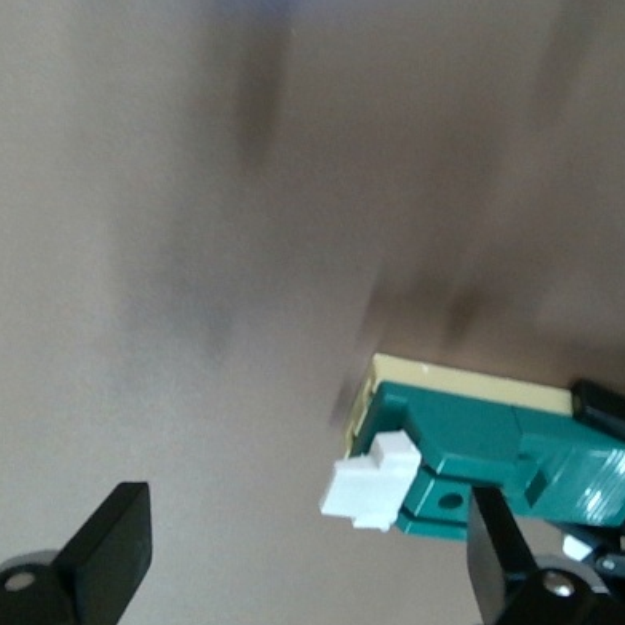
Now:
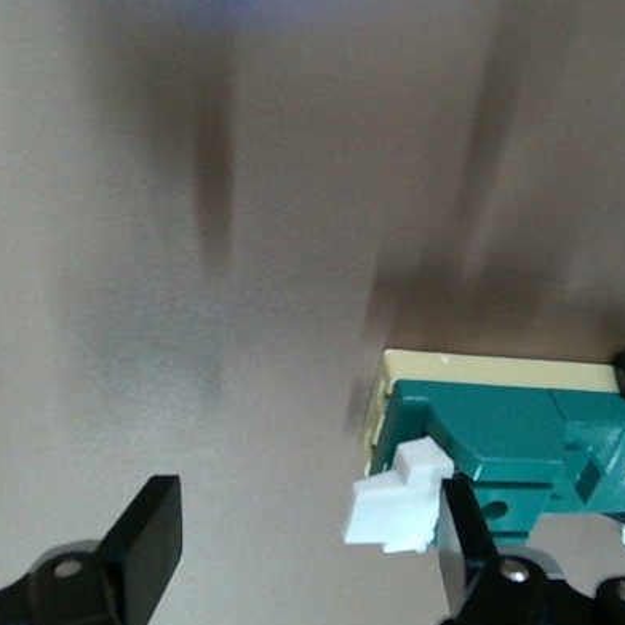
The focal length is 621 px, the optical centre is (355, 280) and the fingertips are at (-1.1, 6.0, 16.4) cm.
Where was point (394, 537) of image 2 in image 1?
[363, 514]
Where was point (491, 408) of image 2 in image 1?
[459, 415]
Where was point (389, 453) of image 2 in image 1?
[367, 441]
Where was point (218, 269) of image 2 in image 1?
[241, 265]
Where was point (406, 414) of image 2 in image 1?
[386, 411]
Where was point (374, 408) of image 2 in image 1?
[359, 403]
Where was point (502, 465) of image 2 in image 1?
[462, 464]
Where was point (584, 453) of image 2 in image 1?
[534, 463]
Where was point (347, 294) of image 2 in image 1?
[348, 301]
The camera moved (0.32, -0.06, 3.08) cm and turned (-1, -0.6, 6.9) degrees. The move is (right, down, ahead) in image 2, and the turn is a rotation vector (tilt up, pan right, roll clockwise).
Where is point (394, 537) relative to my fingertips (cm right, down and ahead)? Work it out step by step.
Same point in image 1: (363, 514)
Lens distortion: small
Without the rotation = (363, 514) rotated by (1, 0.6, -6.9) degrees = (397, 499)
Disparity in y = 499 - 537 = -38 px
Pixels from centre = 499 - 280 = 219 px
Depth = (focal length * move down - pixels from centre * move ahead) / disparity = (621 * (-0.06) - 219 * 3.08) / (-38) = (-37.26 - 674.52) / (-38) = -711.78 / (-38) = 18.7 cm
Right of the camera = (x - centre x) * depth / focal length = (394 - 355) * 18.7 / 621 = 1.2 cm
Down from the camera = (y - centre y) * depth / focal length = (537 - 280) * 18.7 / 621 = 7.7 cm
From the fingertips = (right, down, depth) - fingertips = (1.2, 7.7, 18.7) - (-1.1, 6.0, 16.4) = (2.3, 1.7, 2.3) cm
Is that point where the fingertips would close? no
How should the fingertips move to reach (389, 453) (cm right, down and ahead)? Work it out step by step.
Same point in image 1: (367, 441)
Lens distortion: small
Without the rotation = (367, 441) rotated by (1, 0.6, -6.9) degrees = (392, 427)
Disparity in y = 427 - 453 = -26 px
Pixels from centre = 427 - 280 = 147 px
Depth = (focal length * move down - pixels from centre * move ahead) / disparity = (621 * (-0.06) - 147 * 3.08) / (-26) = (-37.26 - 452.76) / (-26) = -490.02 / (-26) = 18.8 cm
Right of the camera = (x - centre x) * depth / focal length = (389 - 355) * 18.8 / 621 = 1.0 cm
Down from the camera = (y - centre y) * depth / focal length = (453 - 280) * 18.8 / 621 = 5.2 cm
From the fingertips = (right, down, depth) - fingertips = (1.0, 5.2, 18.8) - (-1.1, 6.0, 16.4) = (2.1, -0.8, 2.4) cm
Is that point where the fingertips would close? no
